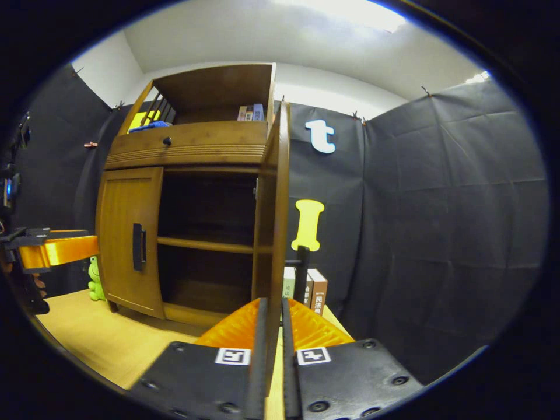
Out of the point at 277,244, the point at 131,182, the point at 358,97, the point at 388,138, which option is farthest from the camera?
the point at 358,97

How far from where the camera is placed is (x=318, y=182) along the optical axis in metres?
1.037

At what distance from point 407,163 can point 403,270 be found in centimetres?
60.7

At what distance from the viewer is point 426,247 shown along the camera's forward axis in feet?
2.050

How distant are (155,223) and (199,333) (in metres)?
0.449

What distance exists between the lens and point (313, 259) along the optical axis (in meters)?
1.019

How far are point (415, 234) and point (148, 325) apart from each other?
1.183 metres

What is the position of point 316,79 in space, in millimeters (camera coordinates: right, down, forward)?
(399, -1547, 1484)

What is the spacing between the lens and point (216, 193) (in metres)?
0.724

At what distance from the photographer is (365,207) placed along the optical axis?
3.457 feet

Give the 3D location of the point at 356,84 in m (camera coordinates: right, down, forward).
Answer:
(0.897, -1.649, 1.567)

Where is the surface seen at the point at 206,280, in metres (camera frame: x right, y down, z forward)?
(-0.320, 0.351, 0.726)

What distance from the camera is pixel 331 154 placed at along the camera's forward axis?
3.482 feet

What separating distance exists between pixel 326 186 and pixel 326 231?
0.290 meters

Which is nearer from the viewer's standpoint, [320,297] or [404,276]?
[320,297]

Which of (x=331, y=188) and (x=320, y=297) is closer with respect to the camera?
(x=320, y=297)

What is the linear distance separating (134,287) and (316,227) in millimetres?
918

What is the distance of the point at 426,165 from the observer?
662 millimetres

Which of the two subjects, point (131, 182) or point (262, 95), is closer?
point (131, 182)

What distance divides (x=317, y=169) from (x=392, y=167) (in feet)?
1.450

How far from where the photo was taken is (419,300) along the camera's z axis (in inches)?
22.50

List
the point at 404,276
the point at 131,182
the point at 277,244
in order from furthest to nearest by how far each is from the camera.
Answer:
1. the point at 404,276
2. the point at 131,182
3. the point at 277,244

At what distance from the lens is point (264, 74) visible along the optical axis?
2.034 feet
